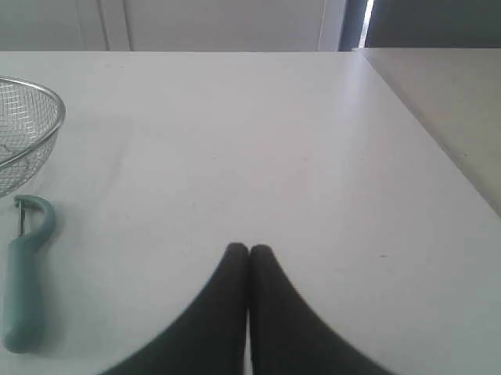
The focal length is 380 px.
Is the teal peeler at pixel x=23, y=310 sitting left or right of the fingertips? Aligning the TCP with the teal peeler at pixel x=23, y=310 requires a shift to the left.
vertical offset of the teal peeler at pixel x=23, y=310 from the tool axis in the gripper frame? The gripper's vertical error to the teal peeler at pixel x=23, y=310, expressed in its own frame, is 10.6 centimetres down.
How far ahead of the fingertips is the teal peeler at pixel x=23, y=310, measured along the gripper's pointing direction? Measured along the approach axis, the fingertips are short of the teal peeler at pixel x=23, y=310 by 11.1 centimetres.
